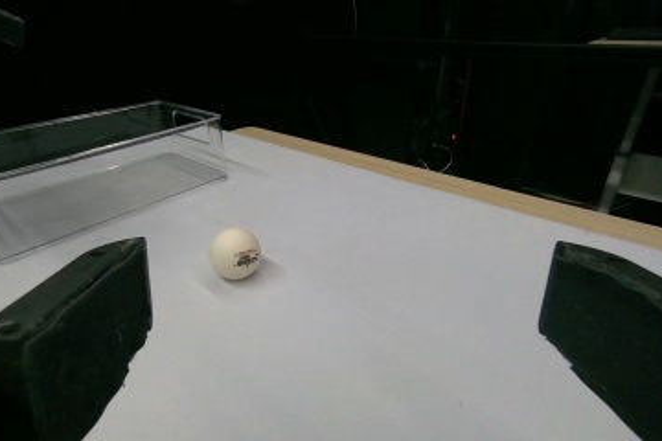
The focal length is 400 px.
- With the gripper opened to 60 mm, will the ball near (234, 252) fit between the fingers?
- Yes
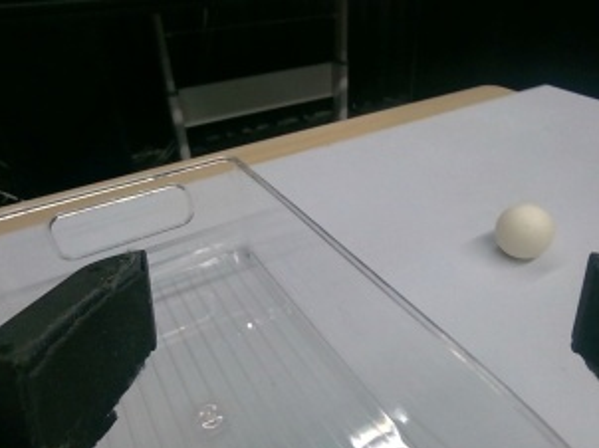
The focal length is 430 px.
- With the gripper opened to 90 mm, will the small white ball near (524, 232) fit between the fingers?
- Yes
